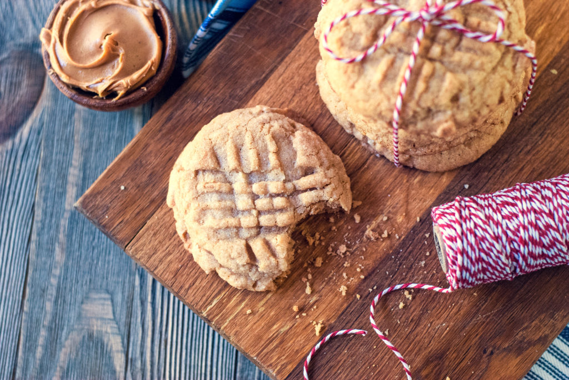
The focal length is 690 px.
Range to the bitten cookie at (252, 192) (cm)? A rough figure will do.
30 centimetres.
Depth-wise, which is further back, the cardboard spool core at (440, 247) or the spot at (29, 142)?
The spot at (29, 142).
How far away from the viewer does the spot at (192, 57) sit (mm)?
333 millimetres.
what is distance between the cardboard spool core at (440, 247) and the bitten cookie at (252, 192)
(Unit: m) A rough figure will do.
0.08 metres.
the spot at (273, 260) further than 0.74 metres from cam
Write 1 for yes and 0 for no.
0
